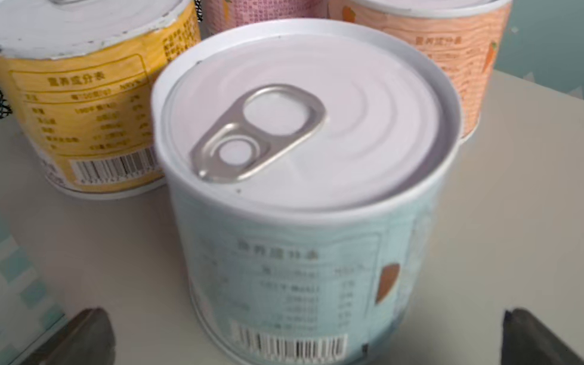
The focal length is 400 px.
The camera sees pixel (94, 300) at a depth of 13.4 centimeters.
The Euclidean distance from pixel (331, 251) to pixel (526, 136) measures 14.0 centimeters.
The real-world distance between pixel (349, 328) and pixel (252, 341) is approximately 2.5 centimeters.
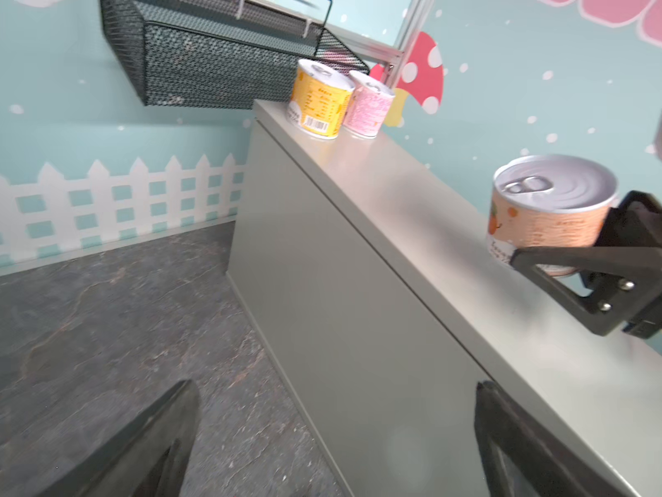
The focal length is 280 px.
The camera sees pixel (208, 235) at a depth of 64.9 centimeters.
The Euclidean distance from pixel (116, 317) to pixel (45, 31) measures 37.7 centimeters.
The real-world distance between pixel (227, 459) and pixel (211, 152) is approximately 52.2 centimeters.
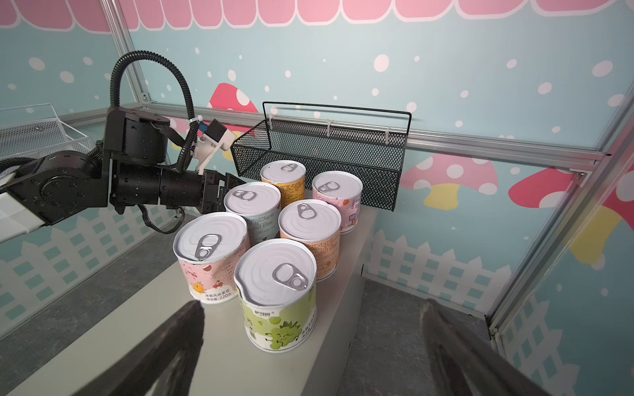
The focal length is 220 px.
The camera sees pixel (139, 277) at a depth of 69.1 centimeters.
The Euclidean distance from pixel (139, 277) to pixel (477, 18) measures 103.0 centimeters.
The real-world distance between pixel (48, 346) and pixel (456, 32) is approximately 109.5 centimeters.
